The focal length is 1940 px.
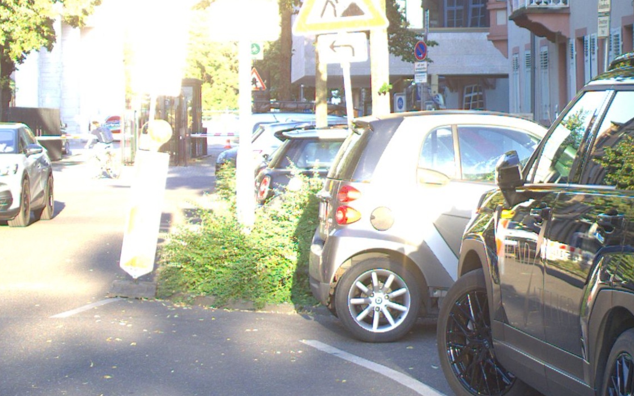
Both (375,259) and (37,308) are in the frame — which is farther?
(37,308)

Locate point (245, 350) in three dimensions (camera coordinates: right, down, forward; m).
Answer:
(-0.47, 0.98, 12.68)

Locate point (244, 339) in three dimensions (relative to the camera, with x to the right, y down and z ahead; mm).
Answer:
(-501, 968, 13496)

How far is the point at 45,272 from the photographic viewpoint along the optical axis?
20.1 meters

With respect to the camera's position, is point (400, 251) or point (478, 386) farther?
point (400, 251)

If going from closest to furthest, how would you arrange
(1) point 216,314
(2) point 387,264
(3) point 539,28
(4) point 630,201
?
(4) point 630,201 → (2) point 387,264 → (1) point 216,314 → (3) point 539,28

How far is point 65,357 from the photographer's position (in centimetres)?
1228

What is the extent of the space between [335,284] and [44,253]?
32.8 feet

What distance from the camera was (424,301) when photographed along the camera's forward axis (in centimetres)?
1285

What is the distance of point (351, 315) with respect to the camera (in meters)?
14.3

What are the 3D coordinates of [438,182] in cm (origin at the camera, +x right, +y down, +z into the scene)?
(81, -10, 1297)

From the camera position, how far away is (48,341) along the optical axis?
43.7ft

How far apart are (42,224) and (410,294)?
1716cm

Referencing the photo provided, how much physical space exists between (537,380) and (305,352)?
401 centimetres

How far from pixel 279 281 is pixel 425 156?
10.3 ft

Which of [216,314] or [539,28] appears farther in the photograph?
[539,28]

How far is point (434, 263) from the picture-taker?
12.9 meters

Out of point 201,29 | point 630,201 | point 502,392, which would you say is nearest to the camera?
point 630,201

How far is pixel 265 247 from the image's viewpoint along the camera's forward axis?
16.2 metres

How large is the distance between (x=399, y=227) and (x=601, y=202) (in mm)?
5370

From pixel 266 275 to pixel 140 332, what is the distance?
7.26ft

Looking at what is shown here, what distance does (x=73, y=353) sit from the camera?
1255 cm

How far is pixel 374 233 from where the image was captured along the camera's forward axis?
12.9m
